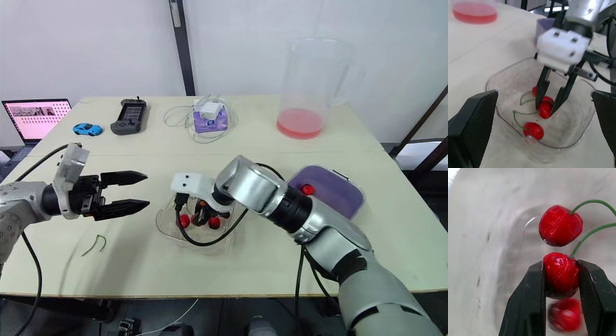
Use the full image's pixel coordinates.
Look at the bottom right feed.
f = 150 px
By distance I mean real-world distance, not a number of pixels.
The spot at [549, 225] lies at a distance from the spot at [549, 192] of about five centimetres.
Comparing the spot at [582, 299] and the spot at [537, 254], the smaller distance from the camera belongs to the spot at [582, 299].
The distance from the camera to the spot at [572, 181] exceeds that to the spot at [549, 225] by three centimetres.
